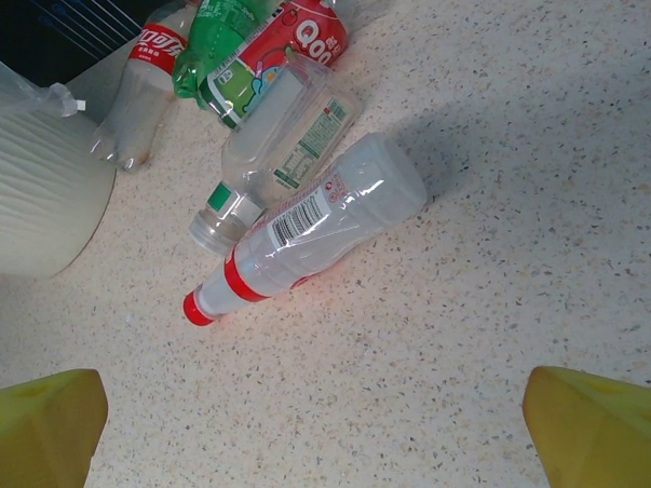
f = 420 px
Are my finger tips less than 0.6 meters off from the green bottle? Yes.
